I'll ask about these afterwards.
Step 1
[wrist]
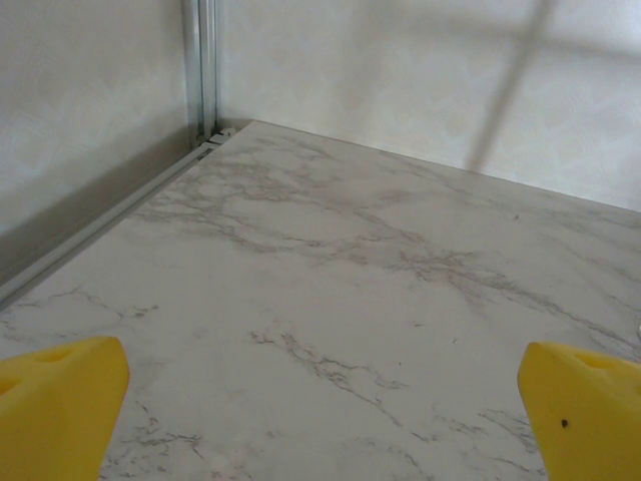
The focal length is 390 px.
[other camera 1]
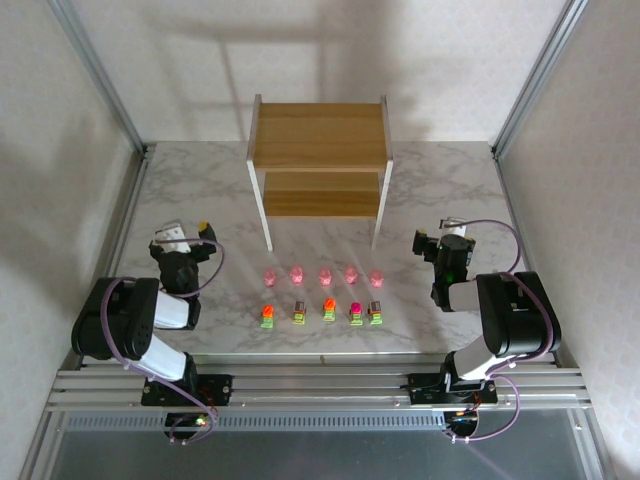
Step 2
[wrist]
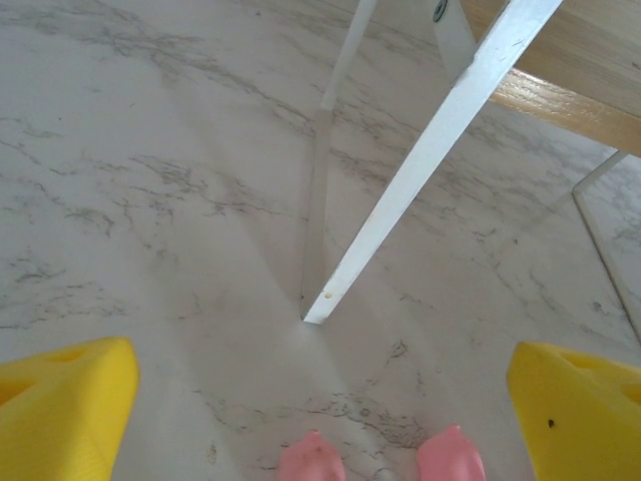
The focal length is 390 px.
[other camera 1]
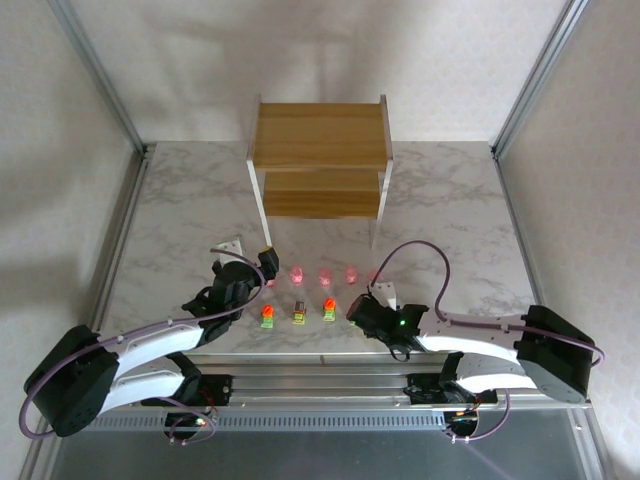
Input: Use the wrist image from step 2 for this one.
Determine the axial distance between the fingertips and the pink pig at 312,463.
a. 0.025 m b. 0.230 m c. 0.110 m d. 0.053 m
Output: a.
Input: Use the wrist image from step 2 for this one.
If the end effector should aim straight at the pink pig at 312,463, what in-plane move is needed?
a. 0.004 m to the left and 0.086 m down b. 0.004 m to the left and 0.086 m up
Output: a.
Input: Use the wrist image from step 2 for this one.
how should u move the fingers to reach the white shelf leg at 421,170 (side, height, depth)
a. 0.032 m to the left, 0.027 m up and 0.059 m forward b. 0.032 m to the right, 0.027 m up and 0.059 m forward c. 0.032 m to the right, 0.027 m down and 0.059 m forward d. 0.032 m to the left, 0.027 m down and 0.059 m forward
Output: b.
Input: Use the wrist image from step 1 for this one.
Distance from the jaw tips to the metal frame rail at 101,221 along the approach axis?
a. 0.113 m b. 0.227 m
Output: b.
